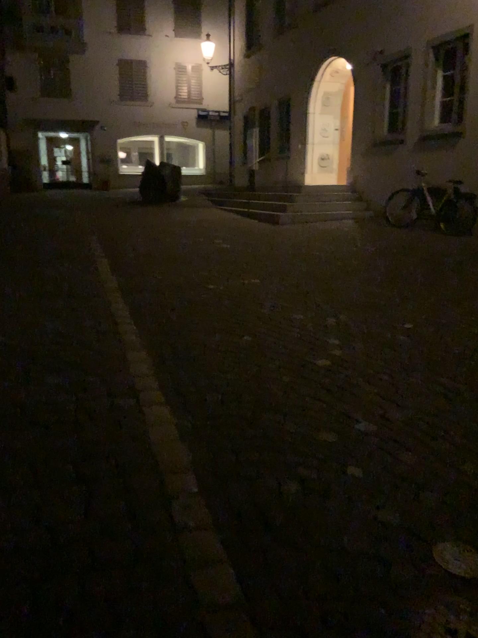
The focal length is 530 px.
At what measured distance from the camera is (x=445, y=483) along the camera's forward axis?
224 centimetres

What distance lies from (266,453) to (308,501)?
1.25 feet

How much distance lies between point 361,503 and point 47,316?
10.1 ft

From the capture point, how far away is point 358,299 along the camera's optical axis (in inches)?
196

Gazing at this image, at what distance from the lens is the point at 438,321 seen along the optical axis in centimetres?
438

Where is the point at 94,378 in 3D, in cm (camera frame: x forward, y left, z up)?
(318, 86, -40)

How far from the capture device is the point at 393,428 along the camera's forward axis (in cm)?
269

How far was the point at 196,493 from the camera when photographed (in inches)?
85.4

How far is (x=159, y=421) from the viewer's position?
8.88ft

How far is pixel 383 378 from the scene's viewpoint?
3289 millimetres

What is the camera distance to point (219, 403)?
2955 mm

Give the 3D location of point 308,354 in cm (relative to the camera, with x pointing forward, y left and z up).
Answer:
(366, -49, -29)

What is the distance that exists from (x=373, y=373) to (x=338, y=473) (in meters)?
1.17

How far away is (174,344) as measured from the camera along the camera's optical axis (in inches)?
152

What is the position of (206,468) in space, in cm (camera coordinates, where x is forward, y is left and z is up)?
(236, 14, -69)
